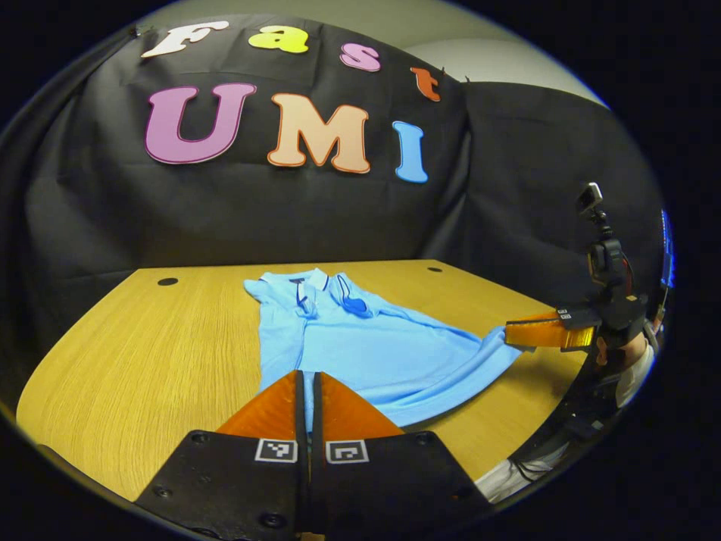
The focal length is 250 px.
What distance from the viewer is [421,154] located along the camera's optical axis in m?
0.81

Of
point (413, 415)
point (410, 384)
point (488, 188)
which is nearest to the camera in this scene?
point (413, 415)

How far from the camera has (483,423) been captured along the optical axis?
175 millimetres

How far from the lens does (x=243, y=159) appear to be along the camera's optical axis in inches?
20.91

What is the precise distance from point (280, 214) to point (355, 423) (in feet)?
2.15

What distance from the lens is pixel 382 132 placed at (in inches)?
27.86

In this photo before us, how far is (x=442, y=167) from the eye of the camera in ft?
2.86

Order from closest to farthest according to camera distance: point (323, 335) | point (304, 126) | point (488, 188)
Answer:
point (323, 335) → point (304, 126) → point (488, 188)

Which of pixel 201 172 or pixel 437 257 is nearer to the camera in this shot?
pixel 201 172

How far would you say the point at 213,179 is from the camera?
51.3 centimetres

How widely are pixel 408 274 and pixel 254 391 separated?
1.874 feet

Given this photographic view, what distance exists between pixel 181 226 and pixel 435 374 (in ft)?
2.24

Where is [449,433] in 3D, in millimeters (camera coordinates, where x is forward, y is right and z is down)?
(168, 95, 168)

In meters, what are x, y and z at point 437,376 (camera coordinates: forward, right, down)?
(0.258, 0.099, 0.142)

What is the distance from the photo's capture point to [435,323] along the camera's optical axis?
384mm

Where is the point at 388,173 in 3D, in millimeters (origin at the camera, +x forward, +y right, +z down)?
(770, 108, -376)

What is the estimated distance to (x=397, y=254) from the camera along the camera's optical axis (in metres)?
0.89

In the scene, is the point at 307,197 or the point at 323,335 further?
the point at 307,197

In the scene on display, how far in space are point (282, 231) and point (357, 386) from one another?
55.2cm

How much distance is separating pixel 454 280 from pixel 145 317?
2.483 ft

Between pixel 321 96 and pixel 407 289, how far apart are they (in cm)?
69.3

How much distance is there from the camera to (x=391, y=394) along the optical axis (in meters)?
0.21

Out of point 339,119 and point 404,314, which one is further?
point 339,119
